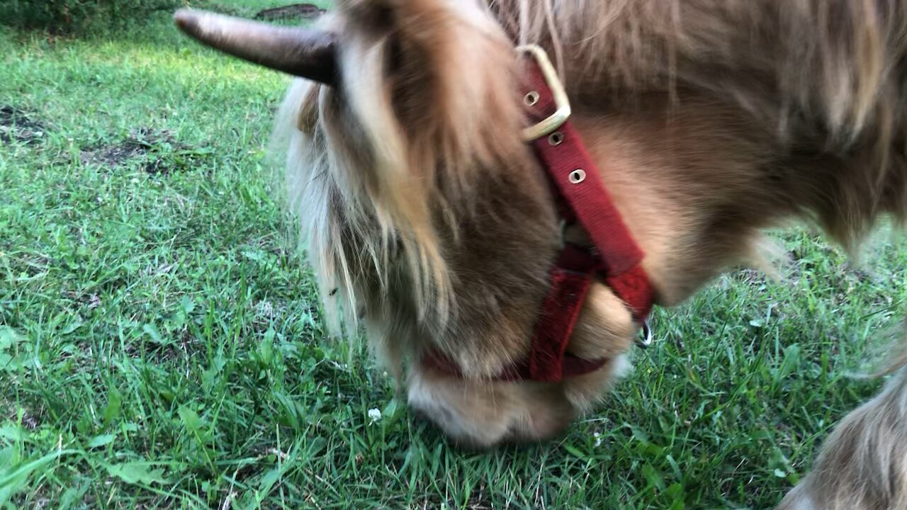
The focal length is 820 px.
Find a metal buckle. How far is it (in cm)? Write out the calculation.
Pixel: (555, 92)
Edge pixels: (543, 49), (550, 132)
Size in pixels = √((550 - 543)² + (132 - 49)²) = 83 px
Real size ≈ 6.0 cm
Depth = focal length × real size / size in pixels = 820 × 6.0 / 83 = 59.3 cm
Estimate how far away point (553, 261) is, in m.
0.66
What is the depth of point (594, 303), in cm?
68.6
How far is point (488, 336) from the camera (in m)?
0.71
